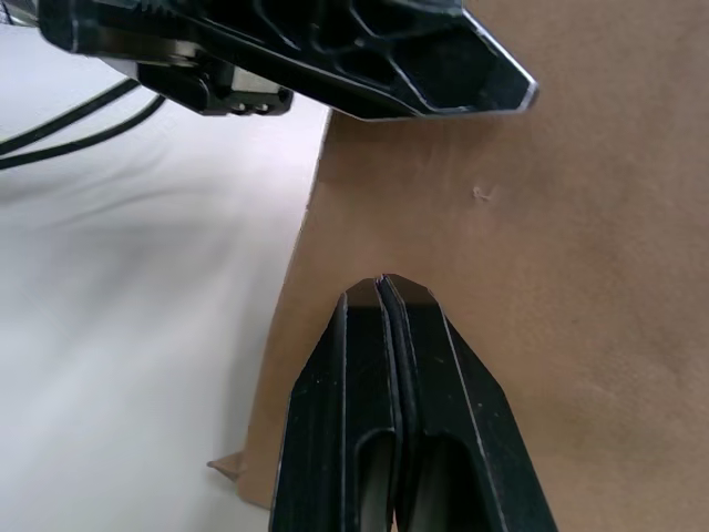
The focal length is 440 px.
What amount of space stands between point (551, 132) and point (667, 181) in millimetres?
24

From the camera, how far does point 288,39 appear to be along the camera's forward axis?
0.083 meters

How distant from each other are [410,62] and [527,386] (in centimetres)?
7.1

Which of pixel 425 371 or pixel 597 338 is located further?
pixel 597 338

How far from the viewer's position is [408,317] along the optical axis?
0.073 meters

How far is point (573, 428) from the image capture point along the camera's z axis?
0.094 meters

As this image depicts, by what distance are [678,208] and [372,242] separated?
0.061 meters

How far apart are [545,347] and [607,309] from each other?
1.4 cm

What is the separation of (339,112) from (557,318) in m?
0.065

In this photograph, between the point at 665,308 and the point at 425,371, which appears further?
the point at 665,308

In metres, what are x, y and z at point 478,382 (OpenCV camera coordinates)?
(0.019, 0.017, 0.063)

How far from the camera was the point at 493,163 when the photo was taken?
0.091m

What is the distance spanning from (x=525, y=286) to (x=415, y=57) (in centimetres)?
5.1

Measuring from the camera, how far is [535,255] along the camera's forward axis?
0.092 m

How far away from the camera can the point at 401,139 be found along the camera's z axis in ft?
0.311

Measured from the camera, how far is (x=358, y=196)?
0.101m

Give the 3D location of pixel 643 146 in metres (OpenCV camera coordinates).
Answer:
(0.058, -0.023, 0.085)

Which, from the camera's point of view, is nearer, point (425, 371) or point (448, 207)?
point (425, 371)

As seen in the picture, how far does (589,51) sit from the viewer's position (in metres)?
0.084

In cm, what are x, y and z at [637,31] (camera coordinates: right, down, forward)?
(5.4, -4.3, 8.2)

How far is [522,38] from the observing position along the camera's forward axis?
85mm
